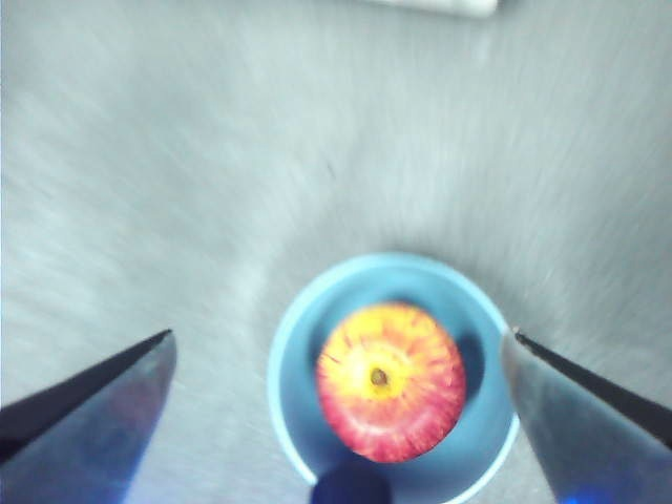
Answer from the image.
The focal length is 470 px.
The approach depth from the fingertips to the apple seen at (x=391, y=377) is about 0.069 m.
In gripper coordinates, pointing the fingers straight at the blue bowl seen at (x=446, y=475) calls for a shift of 0.049 m to the right and 0.111 m down.
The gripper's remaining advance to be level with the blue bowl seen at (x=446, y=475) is 0.058 m.
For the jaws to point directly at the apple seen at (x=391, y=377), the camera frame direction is down.
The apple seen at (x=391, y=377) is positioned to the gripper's right.
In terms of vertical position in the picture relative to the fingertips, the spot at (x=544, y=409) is further down.
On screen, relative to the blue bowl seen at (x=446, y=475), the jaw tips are higher.
